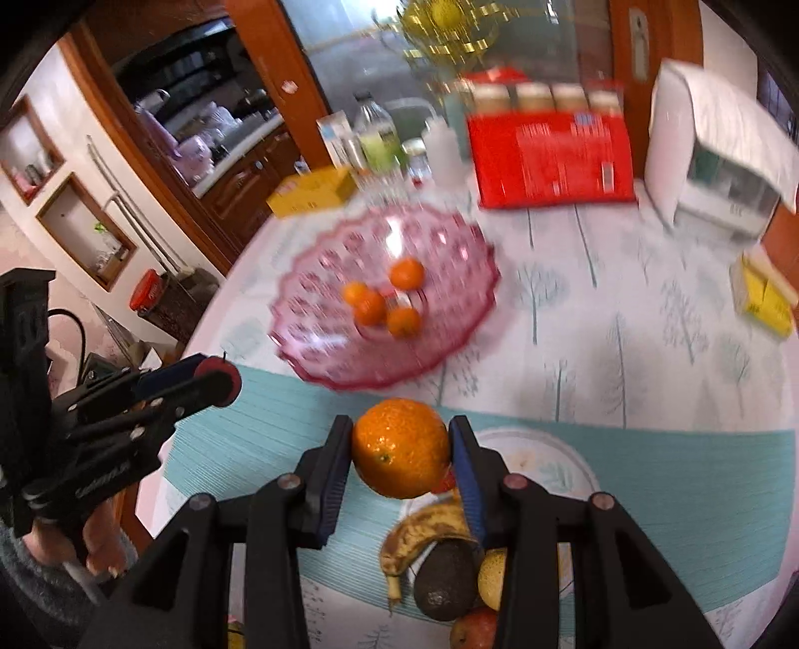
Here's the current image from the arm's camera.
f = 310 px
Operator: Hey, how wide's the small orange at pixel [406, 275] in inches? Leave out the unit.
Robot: 1.8
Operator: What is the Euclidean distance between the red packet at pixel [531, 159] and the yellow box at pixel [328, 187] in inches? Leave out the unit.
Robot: 14.7
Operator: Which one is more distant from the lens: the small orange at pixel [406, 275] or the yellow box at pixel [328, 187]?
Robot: yellow box
